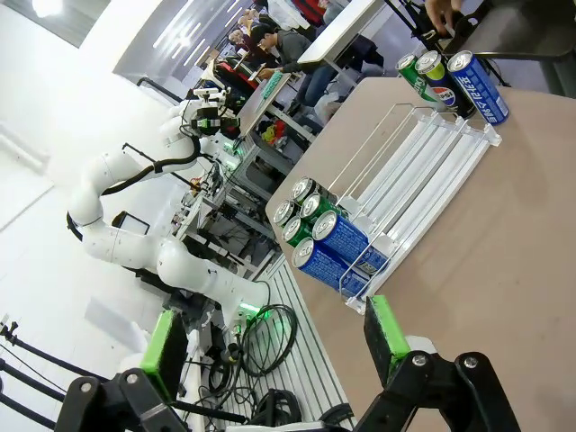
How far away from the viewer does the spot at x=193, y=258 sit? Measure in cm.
Approximately 98.2 cm.
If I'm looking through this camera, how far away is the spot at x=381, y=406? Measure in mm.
Roughly 77 mm.
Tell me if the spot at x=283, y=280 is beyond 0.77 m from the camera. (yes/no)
Yes
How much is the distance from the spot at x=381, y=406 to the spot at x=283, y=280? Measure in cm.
Somewhere around 101.2 cm.
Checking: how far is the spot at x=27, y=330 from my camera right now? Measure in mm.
Close to 1961 mm.
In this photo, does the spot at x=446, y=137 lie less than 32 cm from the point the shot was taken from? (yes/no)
No
